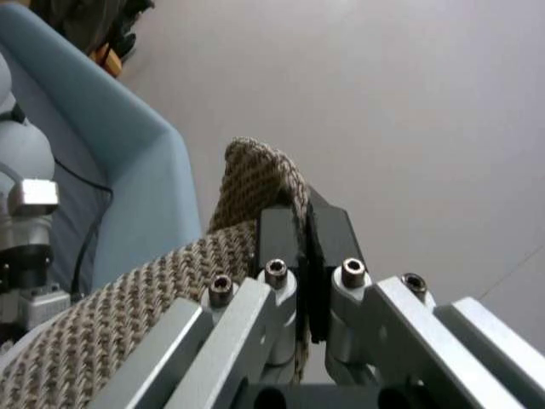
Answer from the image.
Q: What's the z-distance of pixel (443, 180) from the camera in m?
A: 0.786 meters
Q: Please give distance of pixel (453, 241) from pixel (34, 25). (Unit: m)
A: 1.460 meters
Q: Estimate how far from the lens pixel (527, 48) is. (Unit: m)
A: 0.835 meters
Q: What's the distance to pixel (83, 67) from the camera position in m?
A: 1.084 meters
Q: Is pixel (34, 25) more distant from the camera than 0.5 meters? Reply YES or NO.
A: YES
Q: Taking pixel (518, 94) as the reference, how far behind it is pixel (397, 99) in depth in m?
A: 0.194 meters
